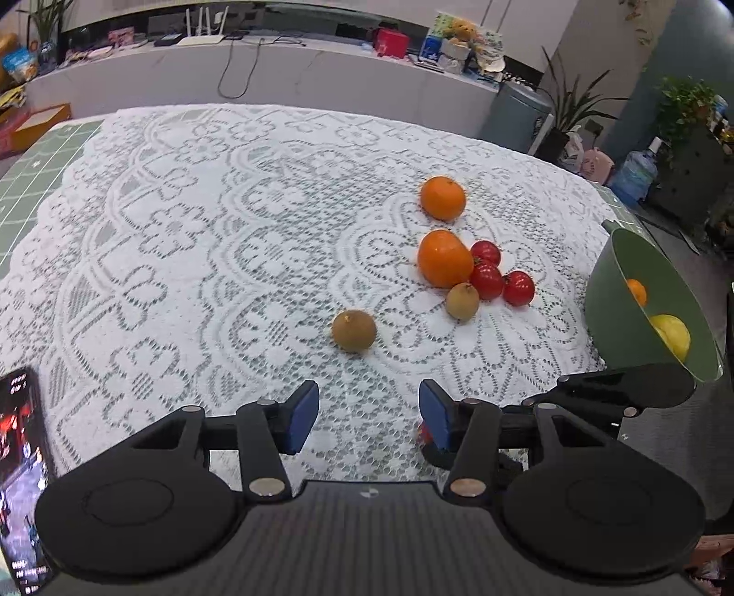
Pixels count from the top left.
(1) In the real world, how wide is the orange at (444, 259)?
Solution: Somewhere near 4.0 centimeters.
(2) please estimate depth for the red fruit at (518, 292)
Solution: 27.4 centimeters.
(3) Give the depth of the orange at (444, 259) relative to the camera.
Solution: About 25.1 centimeters from the camera.
